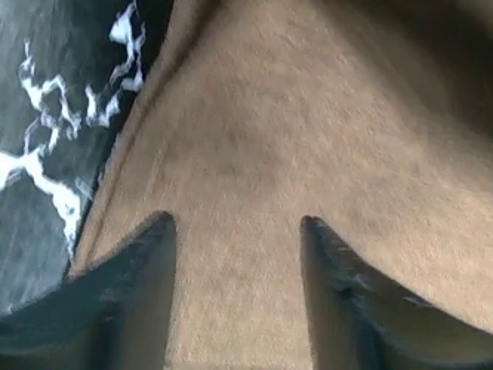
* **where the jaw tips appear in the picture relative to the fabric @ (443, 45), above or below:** Below.
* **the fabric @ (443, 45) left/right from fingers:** Right 0.059m.
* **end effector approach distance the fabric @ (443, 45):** 0.054m.
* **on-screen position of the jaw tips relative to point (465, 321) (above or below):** Above.
